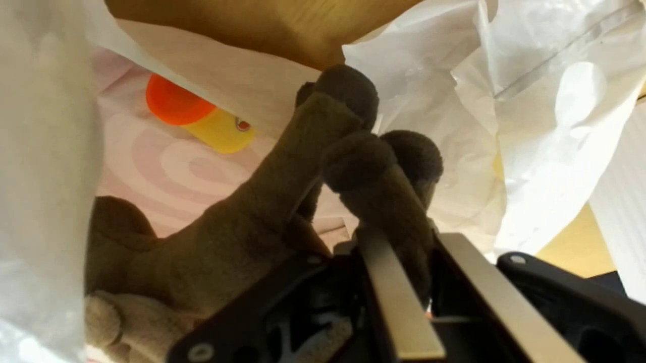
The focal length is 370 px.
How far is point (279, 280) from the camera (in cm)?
10.5
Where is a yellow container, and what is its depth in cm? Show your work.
Pixel: (219, 133)
Edge pixels: (145, 90), (247, 145)
Span in pixels = sqrt((247 - 145)**2 + (145 - 90)**2) = 116 px
Real span ~ 7.0 cm
Distance = focal length * real span / span in pixels = 370 * 7.0 / 116 = 22.3 cm
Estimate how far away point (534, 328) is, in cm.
8.1
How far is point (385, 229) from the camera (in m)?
0.129
